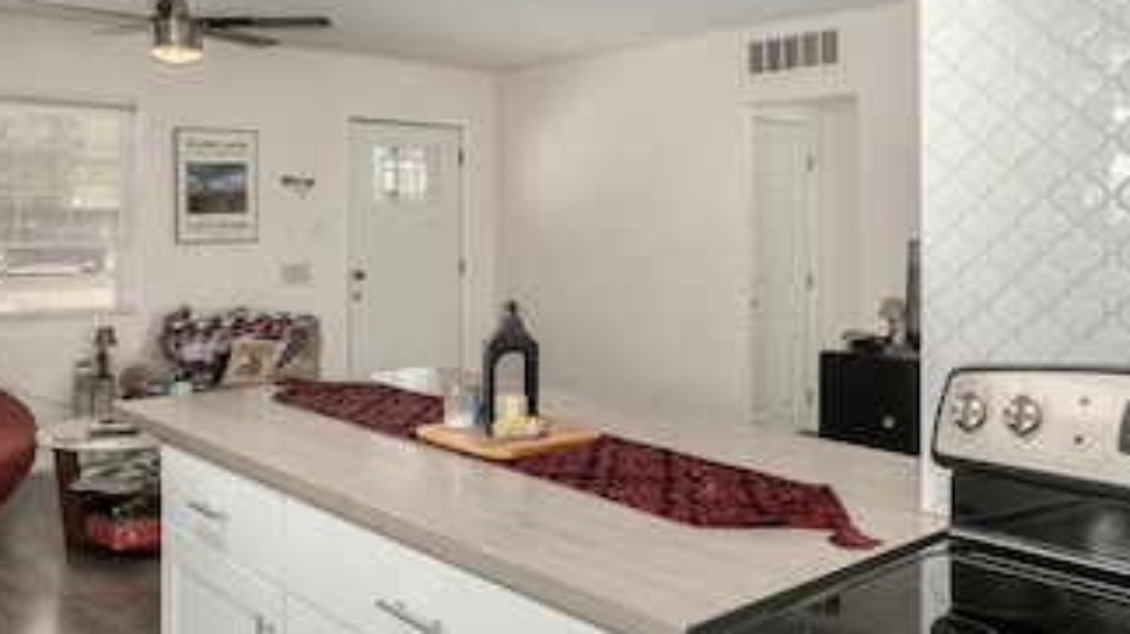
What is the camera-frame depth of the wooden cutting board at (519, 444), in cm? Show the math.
Edge pixels: (418, 440), (601, 438)
True span across the line of sight ~ 33.8 cm
Span in pixels = sqrt((601 - 418)**2 + (440 - 438)**2) = 183 px
Focal length ~ 1070 px
Depth = focal length * true span / span in pixels = 1070 * 33.8 / 183 = 197.6 cm
